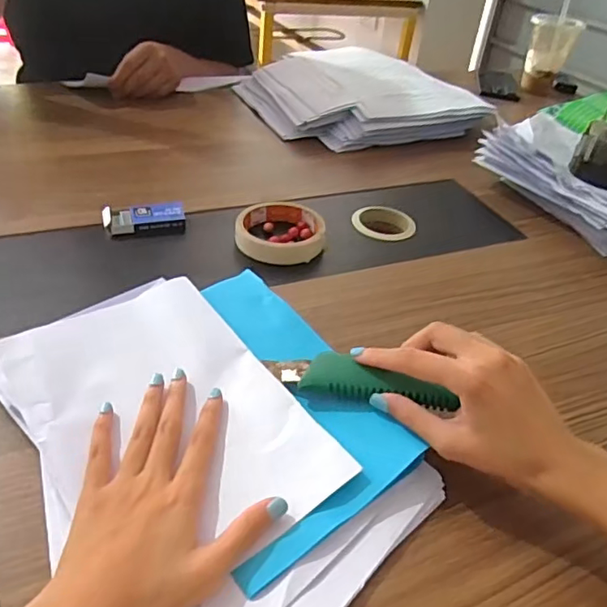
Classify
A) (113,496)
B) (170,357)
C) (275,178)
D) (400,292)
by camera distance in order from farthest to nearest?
(275,178) → (400,292) → (170,357) → (113,496)

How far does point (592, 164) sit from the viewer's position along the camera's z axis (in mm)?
631

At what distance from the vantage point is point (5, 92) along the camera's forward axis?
0.814 meters

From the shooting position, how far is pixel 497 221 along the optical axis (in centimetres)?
64.8

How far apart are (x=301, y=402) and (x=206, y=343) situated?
8.5cm

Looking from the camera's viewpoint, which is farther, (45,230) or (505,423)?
(45,230)

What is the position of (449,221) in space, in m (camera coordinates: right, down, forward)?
(0.176, -0.099, 0.666)

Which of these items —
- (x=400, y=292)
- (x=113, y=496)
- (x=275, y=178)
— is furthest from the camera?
(x=275, y=178)

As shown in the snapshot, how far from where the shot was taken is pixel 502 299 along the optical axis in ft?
1.763

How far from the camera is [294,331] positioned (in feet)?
1.363

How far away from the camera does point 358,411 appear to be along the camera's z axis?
0.359 m

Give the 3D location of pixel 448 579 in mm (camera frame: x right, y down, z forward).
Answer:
(81, 154, 309)

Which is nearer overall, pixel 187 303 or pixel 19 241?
pixel 187 303

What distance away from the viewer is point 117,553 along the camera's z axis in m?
0.271

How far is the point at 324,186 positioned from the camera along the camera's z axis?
0.705 m

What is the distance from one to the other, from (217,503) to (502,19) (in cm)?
191.1

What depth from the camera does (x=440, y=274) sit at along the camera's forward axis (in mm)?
561

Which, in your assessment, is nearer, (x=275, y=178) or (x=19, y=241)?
(x=19, y=241)

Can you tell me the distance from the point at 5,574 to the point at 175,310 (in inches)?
7.69

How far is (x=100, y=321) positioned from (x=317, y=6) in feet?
5.249

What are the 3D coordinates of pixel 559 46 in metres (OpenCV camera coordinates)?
(0.451, -0.452, 0.976)

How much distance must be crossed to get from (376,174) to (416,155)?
6.1 centimetres

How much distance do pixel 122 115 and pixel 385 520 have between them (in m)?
0.677
